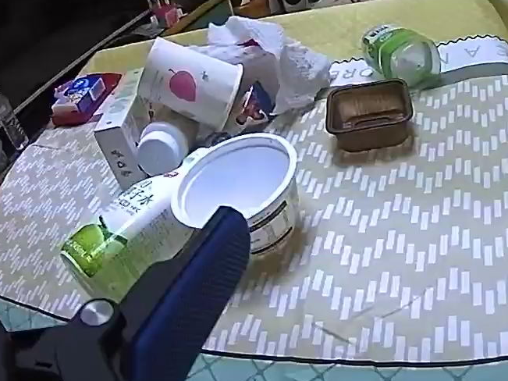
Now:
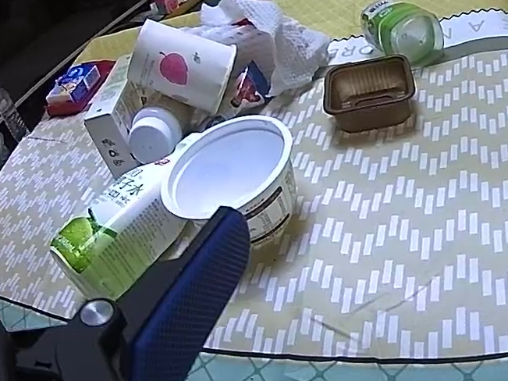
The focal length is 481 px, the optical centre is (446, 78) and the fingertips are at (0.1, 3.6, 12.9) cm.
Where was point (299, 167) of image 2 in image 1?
[302, 183]
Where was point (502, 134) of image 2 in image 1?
[495, 156]
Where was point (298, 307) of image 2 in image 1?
[300, 313]
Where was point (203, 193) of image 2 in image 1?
[210, 204]
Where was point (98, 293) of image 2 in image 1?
[101, 295]
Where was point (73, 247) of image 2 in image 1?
[85, 252]
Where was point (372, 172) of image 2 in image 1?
[371, 190]
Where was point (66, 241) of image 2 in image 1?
[78, 246]
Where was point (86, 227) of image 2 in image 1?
[97, 234]
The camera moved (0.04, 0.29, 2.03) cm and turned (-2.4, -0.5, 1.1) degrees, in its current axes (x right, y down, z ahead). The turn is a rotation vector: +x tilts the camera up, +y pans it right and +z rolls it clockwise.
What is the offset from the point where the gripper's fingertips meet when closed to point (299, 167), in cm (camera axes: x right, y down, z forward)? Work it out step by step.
In image 1: (302, 183)
Lens distortion: too large to triangulate
Estimated depth: about 33.9 cm
Right of the camera: about -10.9 cm
Down from the camera: about 6.5 cm
Offset = (right, down, depth) - fingertips = (-10.9, 6.5, 33.9) - (0.1, 3.6, 12.9) = (-11.0, 2.9, 21.0) cm
Would the fingertips close on that exact spot? no
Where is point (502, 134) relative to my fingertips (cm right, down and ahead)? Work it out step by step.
In image 1: (495, 156)
Lens distortion: small
Corrected for the turn = (495, 156) rotated by (2.4, 0.5, -1.1) degrees = (500, 135)
Parallax in x = 500 - 502 = -2 px, too small to triangulate
Estimated depth: about 34.1 cm
Right of the camera = (x - centre x) * depth / focal length = (502 - 446) * 34.1 / 481 = 4.0 cm
Down from the camera = (y - centre y) * depth / focal length = (134 - 78) * 34.1 / 481 = 4.0 cm
Offset = (right, down, depth) - fingertips = (4.0, 4.0, 34.1) - (0.1, 3.6, 12.9) = (3.9, 0.4, 21.2) cm
Would the fingertips close on that exact spot? no
